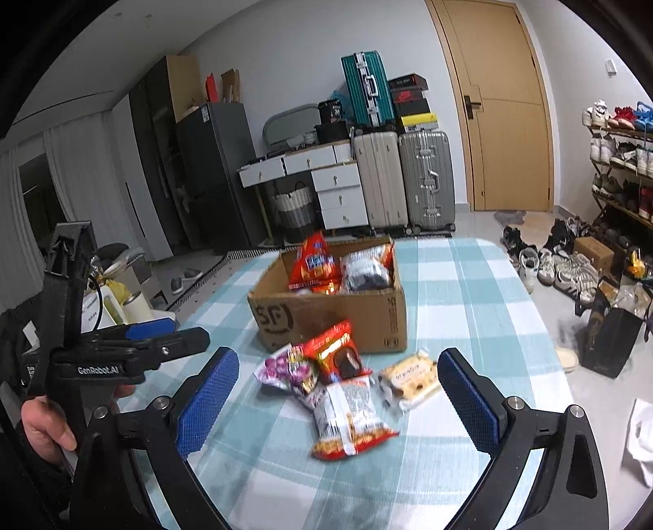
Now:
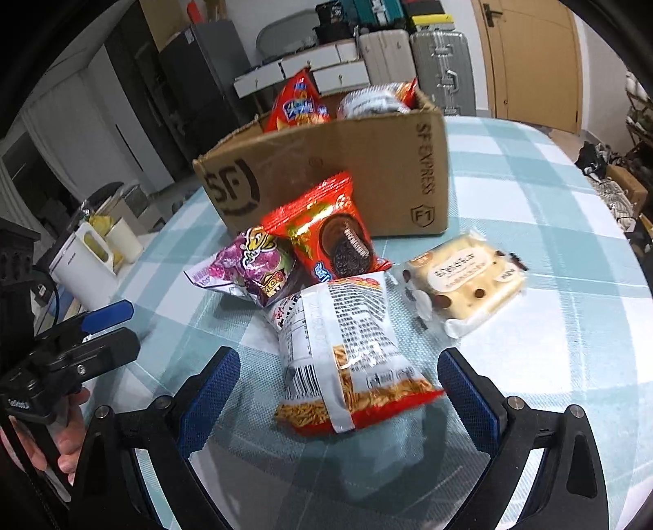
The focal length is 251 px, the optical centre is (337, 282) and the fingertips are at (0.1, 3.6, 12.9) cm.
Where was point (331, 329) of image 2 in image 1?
[344, 406]
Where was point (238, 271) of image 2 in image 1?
[286, 375]
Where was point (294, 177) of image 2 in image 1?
[316, 319]
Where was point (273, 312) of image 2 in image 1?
[309, 398]
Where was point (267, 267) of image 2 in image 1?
[304, 374]
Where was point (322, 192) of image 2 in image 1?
[334, 332]
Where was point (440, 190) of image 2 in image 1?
[401, 330]
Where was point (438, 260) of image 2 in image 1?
[398, 369]
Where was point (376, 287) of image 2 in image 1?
[364, 385]
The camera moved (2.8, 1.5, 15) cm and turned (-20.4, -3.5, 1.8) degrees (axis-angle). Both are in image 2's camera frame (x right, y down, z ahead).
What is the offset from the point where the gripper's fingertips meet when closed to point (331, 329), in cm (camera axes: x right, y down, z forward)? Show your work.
Same point in image 1: (344, 406)
Lens distortion: small
Corrected for the turn = (344, 406) rotated by (20.4, 3.5, -1.8) degrees = (360, 308)
Disparity in x = 360 − 331 = 29 px
Pixels from centre = 360 − 337 = 23 px
Depth = (focal length × move right − pixels from centre × move ahead) / disparity = (251 × 2.8 − 23 × 15) / 29 = (702.8 − 345) / 29 = 357.8 / 29 = 12.3 cm
Right of the camera = (x − centre x) × depth / focal length = (331 − 337) × 12.3 / 251 = -0.3 cm
Down from the camera = (y − centre y) × depth / focal length = (329 − 282) × 12.3 / 251 = 2.3 cm
From the fingertips = (right, down, depth) − fingertips = (-0.3, 2.3, 12.3) − (0.1, 3.6, 12.9) = (-0.4, -1.3, -0.6) cm
Is that point where the fingertips would close? maybe
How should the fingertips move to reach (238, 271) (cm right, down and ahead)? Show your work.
Same point in image 1: (286, 375)
Lens distortion: small
Corrected for the turn = (286, 375) rotated by (20.4, 3.5, -1.8) degrees = (306, 282)
Disparity in x = 306 − 238 = 68 px
Pixels from centre = 306 − 337 = -31 px
Depth = (focal length × move right − pixels from centre × move ahead) / disparity = (251 × 2.8 − (-31) × 15) / 68 = (702.8 − (-465)) / 68 = 1167.8 / 68 = 17.2 cm
Right of the camera ≈ -7.2 cm
Down from the camera ≈ -0.7 cm
From the fingertips = (right, down, depth) − fingertips = (-7.2, -0.7, 17.2) − (0.1, 3.6, 12.9) = (-7.3, -4.3, 4.3) cm
Is that point where the fingertips would close? no
